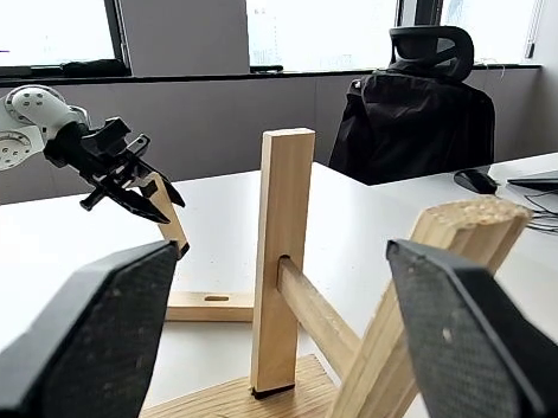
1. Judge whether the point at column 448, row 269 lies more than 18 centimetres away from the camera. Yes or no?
no
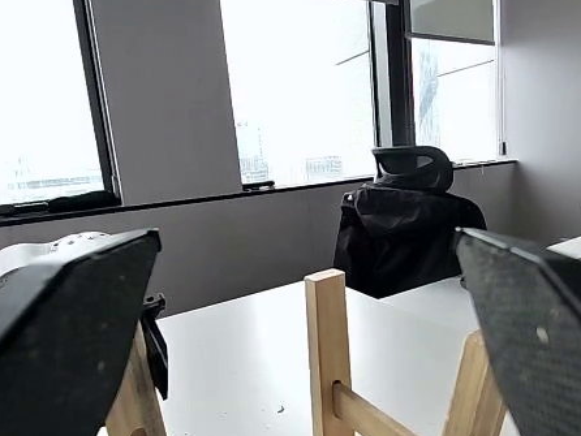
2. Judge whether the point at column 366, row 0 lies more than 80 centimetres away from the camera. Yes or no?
yes
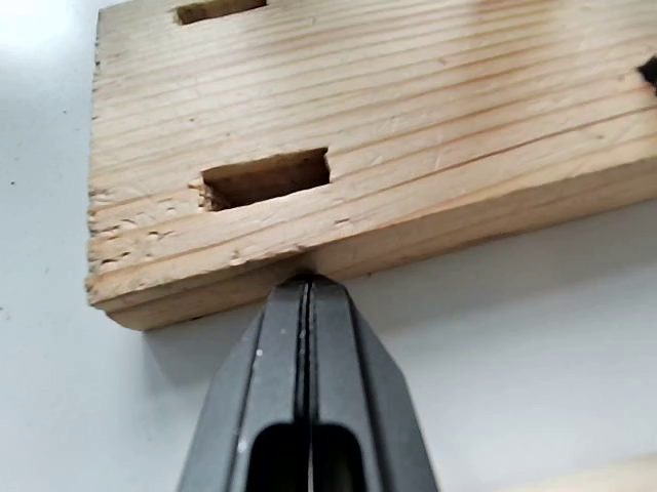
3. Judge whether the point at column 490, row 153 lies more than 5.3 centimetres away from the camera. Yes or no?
yes
